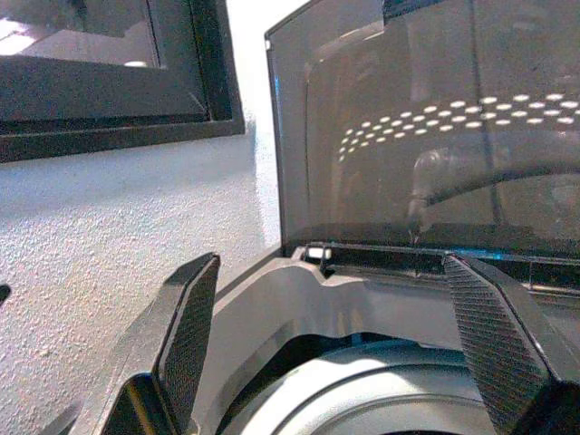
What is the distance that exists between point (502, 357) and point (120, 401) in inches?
3.07

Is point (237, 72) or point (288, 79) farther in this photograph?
point (237, 72)

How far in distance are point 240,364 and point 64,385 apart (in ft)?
0.621

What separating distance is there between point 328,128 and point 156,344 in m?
0.356

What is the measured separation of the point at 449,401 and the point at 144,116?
19.91 inches

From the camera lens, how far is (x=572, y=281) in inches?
11.81

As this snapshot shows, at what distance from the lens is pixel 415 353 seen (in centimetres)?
41.7

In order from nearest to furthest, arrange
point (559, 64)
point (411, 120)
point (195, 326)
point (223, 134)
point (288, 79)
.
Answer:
point (195, 326)
point (559, 64)
point (411, 120)
point (288, 79)
point (223, 134)

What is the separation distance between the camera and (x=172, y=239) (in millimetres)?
493

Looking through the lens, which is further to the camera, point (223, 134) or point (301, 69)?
point (223, 134)

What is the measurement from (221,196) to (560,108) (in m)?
0.434

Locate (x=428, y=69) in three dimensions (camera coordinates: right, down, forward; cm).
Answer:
(12.7, -13.0, 33.8)

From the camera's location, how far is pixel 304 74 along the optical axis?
1.312 ft

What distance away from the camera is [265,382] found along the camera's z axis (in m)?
0.391

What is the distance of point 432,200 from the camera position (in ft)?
1.202

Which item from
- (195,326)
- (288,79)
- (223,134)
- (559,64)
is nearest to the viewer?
(195,326)

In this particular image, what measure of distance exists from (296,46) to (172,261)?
31.3cm

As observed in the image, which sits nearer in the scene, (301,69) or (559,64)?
(559,64)

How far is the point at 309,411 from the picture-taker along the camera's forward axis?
398 millimetres

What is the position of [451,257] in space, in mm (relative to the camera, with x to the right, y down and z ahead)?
(47, 14, 107)

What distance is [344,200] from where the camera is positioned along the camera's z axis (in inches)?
16.25

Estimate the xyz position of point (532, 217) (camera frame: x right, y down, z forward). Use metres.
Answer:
(0.215, 0.006, 0.324)

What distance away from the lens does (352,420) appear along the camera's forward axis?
1.371 ft
